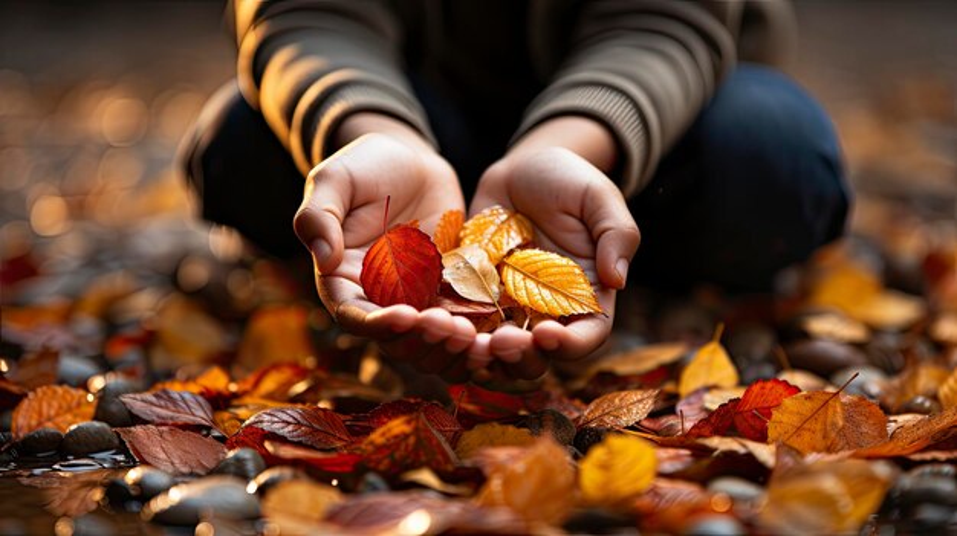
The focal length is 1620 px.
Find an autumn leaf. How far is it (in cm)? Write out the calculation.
Location: (827, 422)
Edges: (769, 422), (885, 423)
Size in pixels = sqrt((885 - 769)**2 + (423 - 422)**2) = 116 px
Actual size ~ 5.9 cm
Distance = focal length * actual size / size in pixels = 1620 * 5.9 / 116 = 82.4 cm
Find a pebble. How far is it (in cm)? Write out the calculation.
Location: (202, 501)
Edges: (142, 510), (256, 497)
Size in pixels = sqrt((256 - 142)**2 + (510 - 497)**2) = 115 px
Actual size ~ 5.4 cm
Distance = focal length * actual size / size in pixels = 1620 * 5.4 / 115 = 76.1 cm
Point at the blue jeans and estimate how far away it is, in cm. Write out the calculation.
Location: (681, 217)
Edges: (181, 162), (846, 190)
Size in pixels = sqrt((846 - 181)**2 + (190 - 162)**2) = 666 px
Actual size ~ 49.5 cm
Distance = focal length * actual size / size in pixels = 1620 * 49.5 / 666 = 120.4 cm
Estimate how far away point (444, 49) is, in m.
1.278
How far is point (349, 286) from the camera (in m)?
0.869
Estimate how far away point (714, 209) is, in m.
1.193
